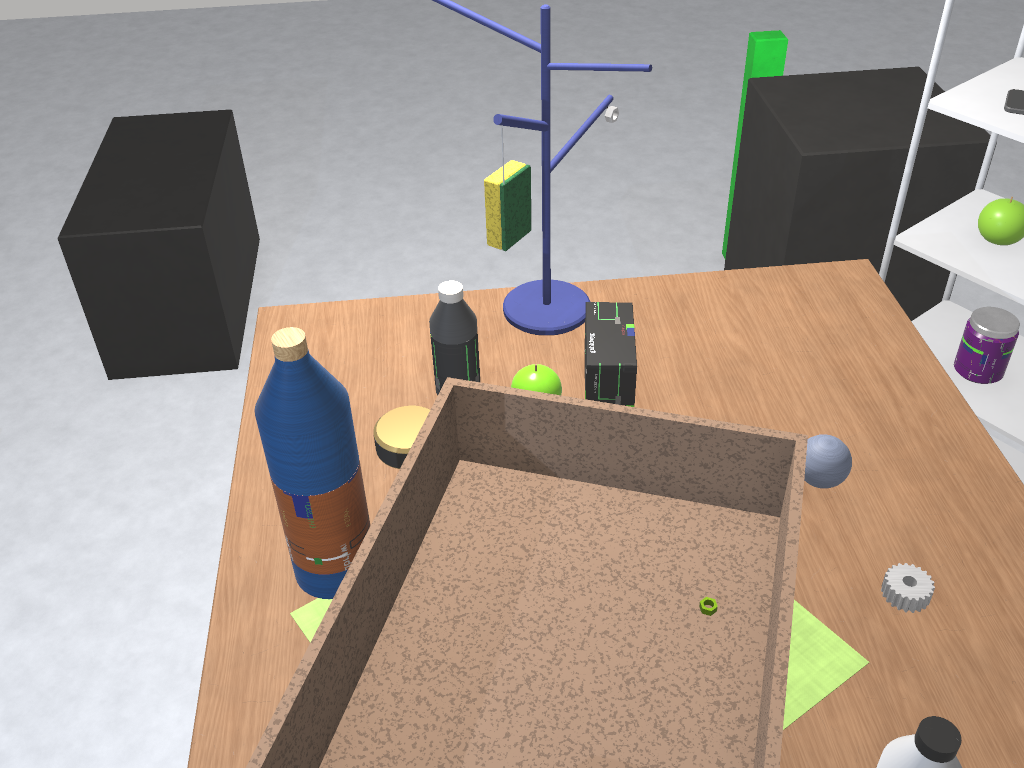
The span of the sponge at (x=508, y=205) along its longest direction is 0.106 m.
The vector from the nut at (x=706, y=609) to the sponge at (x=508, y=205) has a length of 0.549 m.
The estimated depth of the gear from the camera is 1.037 m.
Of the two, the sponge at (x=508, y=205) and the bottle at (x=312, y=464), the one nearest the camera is the bottle.
